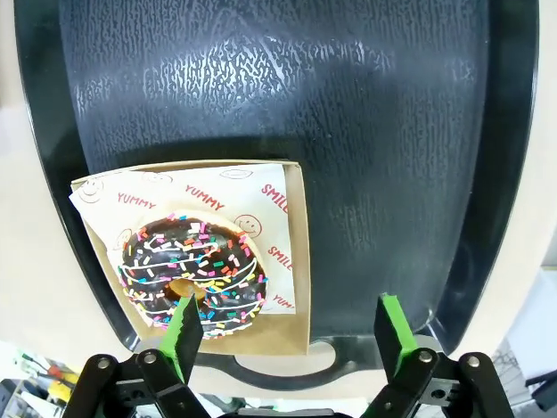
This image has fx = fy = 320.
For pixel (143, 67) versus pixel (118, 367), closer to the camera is pixel (118, 367).
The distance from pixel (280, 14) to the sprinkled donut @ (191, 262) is 13.8 cm.
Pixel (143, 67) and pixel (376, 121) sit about 13.1 cm from each other.
